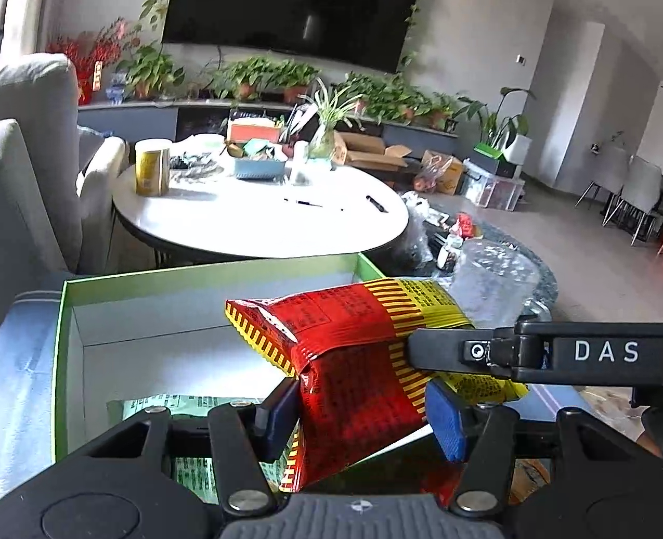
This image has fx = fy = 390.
Prompt: I want to know how far the surface at (642, 306) is from the camera.
Response: Roughly 77.4 inches.

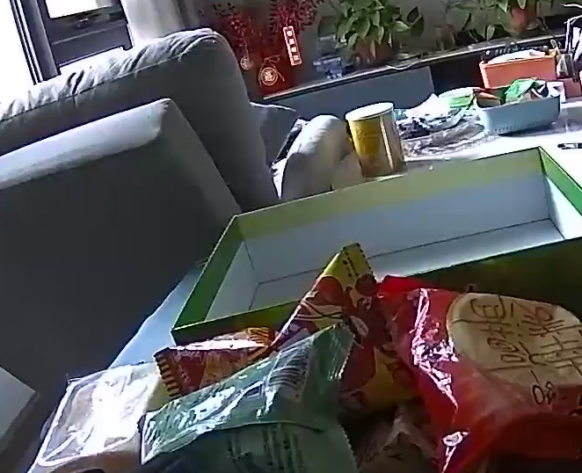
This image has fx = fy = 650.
Prompt: I want to know how far the surface at (438, 90) is from the camera.
Response: Roughly 97.8 inches.

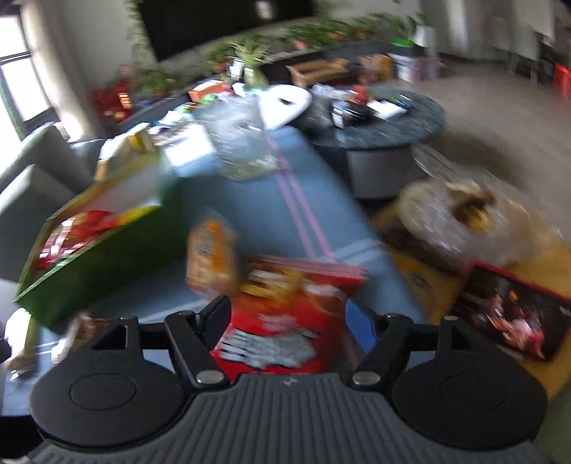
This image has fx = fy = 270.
Prompt: I want to know how far the surface at (95, 418) is from the camera.
Response: Roughly 1.4 inches.

